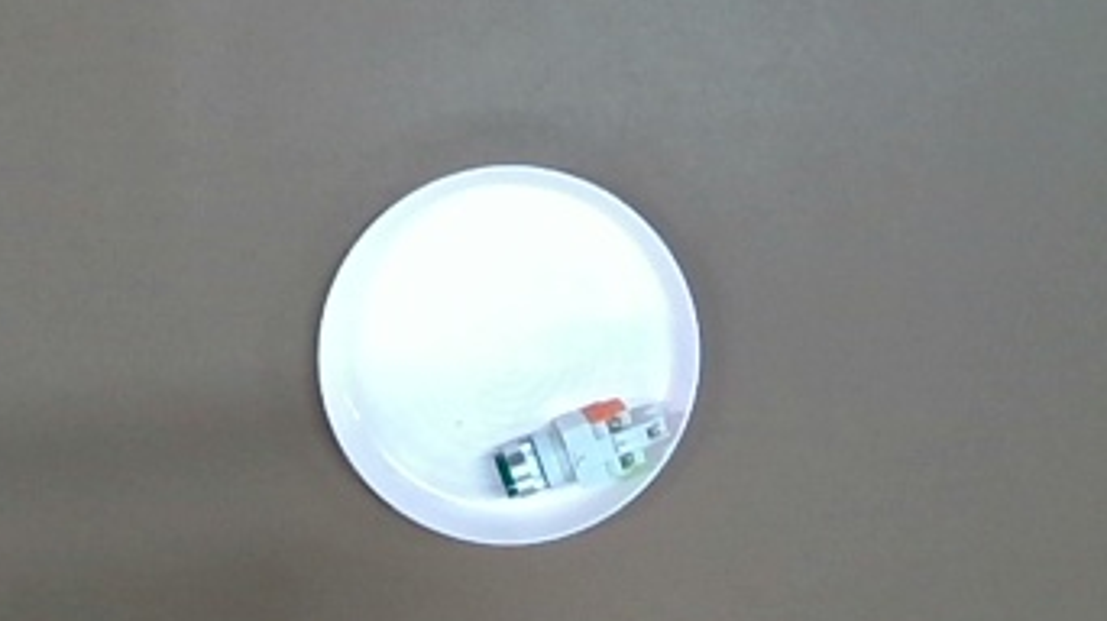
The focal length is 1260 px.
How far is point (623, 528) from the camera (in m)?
0.635
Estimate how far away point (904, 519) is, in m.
0.634
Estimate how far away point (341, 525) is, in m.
0.635
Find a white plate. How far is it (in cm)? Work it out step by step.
Location: (513, 299)
Edge pixels: (318, 354), (697, 354)
Span in the image = 697 - 318 = 379 px
Actual span ≈ 18.5 cm
Depth = focal length * actual span / span in the image = 1260 * 18.5 / 379 = 61.5 cm
